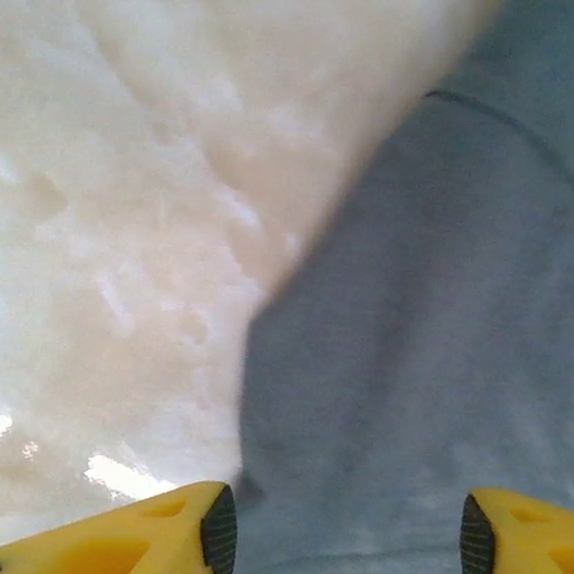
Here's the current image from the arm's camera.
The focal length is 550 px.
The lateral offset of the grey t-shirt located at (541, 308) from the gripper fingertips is 69 millimeters to the right.
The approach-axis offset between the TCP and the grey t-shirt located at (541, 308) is 106 millimeters.
